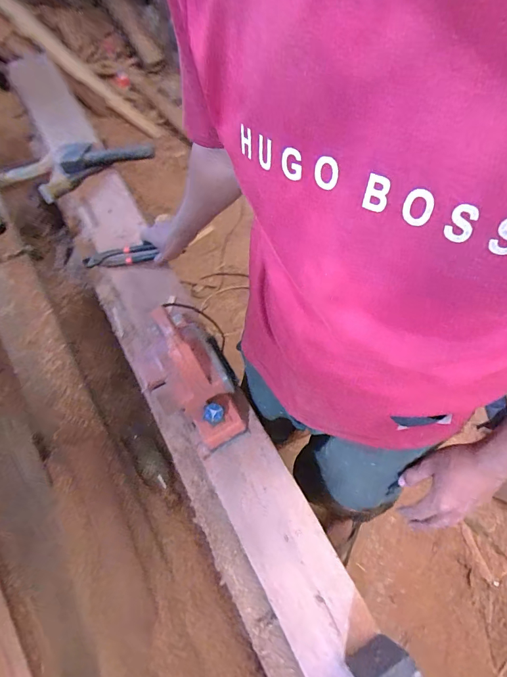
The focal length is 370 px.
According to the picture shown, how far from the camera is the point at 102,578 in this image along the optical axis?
2.046 ft

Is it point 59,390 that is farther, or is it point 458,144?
point 59,390

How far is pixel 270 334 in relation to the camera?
1.327 ft

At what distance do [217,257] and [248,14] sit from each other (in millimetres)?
1666

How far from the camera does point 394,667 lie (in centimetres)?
44.8

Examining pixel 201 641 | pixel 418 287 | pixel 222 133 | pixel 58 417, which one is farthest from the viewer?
pixel 58 417

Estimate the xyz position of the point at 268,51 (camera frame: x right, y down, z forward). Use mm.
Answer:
(8, -148, 193)

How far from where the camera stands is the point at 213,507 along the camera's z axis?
67.4cm

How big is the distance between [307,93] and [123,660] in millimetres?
764

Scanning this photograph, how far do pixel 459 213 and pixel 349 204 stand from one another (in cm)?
5.8

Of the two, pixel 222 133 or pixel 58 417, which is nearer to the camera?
pixel 222 133

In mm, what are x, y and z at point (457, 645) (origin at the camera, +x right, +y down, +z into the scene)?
(619, 930, 1134)

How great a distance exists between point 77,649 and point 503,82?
75.4 centimetres

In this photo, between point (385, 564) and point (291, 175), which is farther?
point (385, 564)

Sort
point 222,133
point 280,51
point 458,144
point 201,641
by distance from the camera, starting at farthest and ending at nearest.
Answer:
point 201,641 → point 222,133 → point 280,51 → point 458,144

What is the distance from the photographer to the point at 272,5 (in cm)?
17.7

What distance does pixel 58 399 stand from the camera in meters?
0.793

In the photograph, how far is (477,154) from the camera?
0.505 feet

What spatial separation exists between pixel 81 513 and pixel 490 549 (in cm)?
126.8

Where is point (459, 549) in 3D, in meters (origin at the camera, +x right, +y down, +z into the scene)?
(0.678, 0.693, 1.231)

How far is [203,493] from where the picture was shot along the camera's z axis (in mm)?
692

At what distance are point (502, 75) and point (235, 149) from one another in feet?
0.544

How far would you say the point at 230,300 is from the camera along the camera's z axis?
1773 mm
